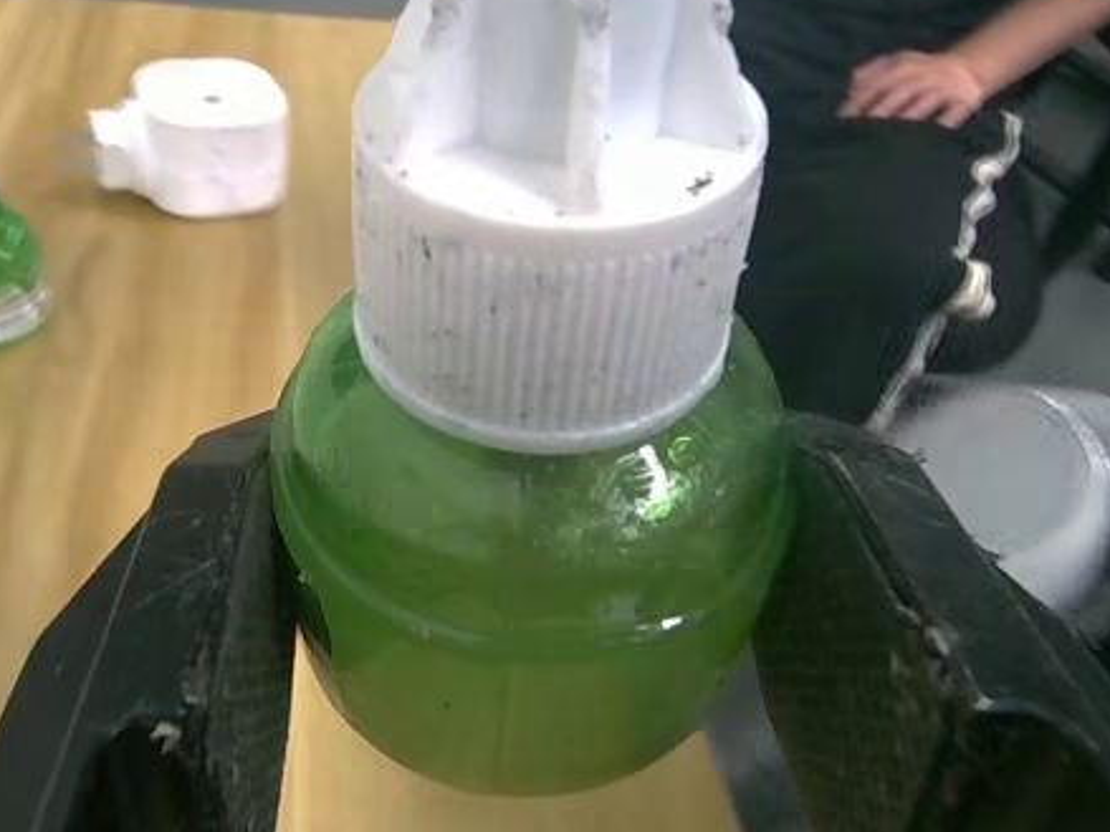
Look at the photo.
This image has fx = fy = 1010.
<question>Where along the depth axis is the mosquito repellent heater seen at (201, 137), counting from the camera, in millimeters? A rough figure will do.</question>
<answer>About 383 mm</answer>
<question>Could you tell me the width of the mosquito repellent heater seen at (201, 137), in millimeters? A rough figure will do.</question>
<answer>About 76 mm</answer>
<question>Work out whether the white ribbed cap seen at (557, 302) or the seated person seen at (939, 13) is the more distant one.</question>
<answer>The seated person</answer>
